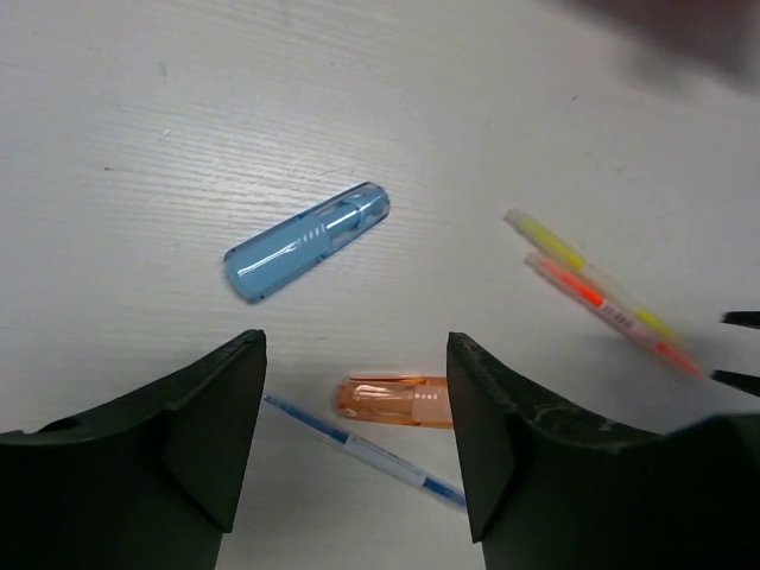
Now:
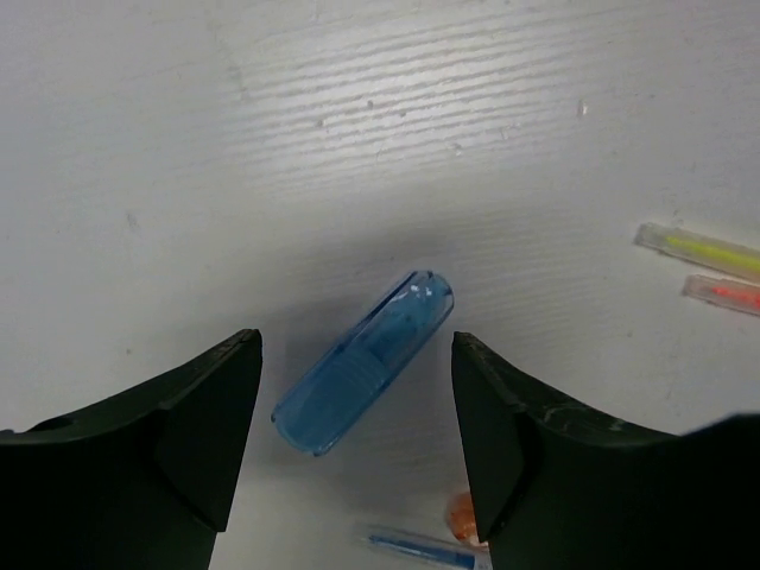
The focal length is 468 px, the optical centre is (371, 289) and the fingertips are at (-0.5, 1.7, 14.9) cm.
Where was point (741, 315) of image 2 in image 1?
[553, 285]
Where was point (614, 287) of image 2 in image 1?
[486, 245]
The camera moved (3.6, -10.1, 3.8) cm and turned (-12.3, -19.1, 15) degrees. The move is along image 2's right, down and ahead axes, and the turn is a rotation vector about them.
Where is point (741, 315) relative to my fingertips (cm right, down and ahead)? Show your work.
Same point in image 1: (553, 285)
Lens distortion: small
Without the rotation = (553, 285) rotated by (12.3, 19.1, -15) degrees = (755, 85)
Parallax in y = 85 − 315 = -230 px
Pixels from centre = 85 − 289 = -204 px
Depth = (focal length × move down − pixels from centre × move ahead) / parallax = (468 × (-10.1) − (-204) × 3.8) / (-230) = (-4726.8 − (-775.2)) / (-230) = -3951.6 / (-230) = 17.2 cm
Right of the camera ≈ 13.8 cm
Down from the camera ≈ 1.0 cm
Offset = (right, down, depth) − fingertips = (13.8, 1.0, 17.2) − (-0.5, 1.7, 14.9) = (14.3, -0.7, 2.3) cm
Would closing now pinch that exact spot? no
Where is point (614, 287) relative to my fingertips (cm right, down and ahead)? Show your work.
Same point in image 1: (486, 245)
Lens distortion: small
Without the rotation = (486, 245) rotated by (12.3, 19.1, -15) degrees = (650, 66)
Parallax in y = 66 − 287 = -221 px
Pixels from centre = 66 − 289 = -223 px
Depth = (focal length × move down − pixels from centre × move ahead) / parallax = (468 × (-10.1) − (-223) × 3.8) / (-221) = (-4726.8 − (-847.4)) / (-221) = -3879.4 / (-221) = 17.6 cm
Right of the camera = (x − centre x) × depth / focal length = (614 − 371) × 17.6 / 468 = 9.1 cm
Down from the camera = (y − centre y) × depth / focal length = (287 − 289) × 17.6 / 468 = -0.1 cm
Offset = (right, down, depth) − fingertips = (9.1, -0.1, 17.6) − (-0.5, 1.7, 14.9) = (9.6, -1.8, 2.7) cm
Would closing now pinch that exact spot? no
